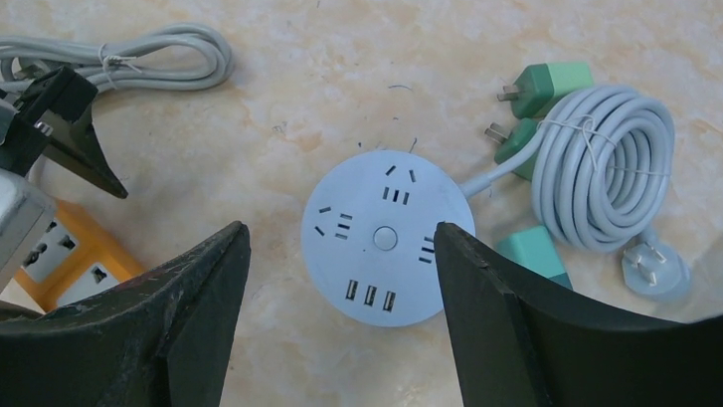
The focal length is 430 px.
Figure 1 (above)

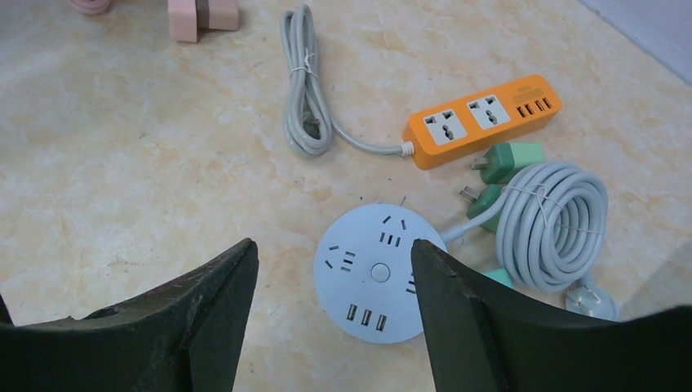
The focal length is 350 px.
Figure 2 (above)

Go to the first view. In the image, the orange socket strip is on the left.
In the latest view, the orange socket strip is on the right.
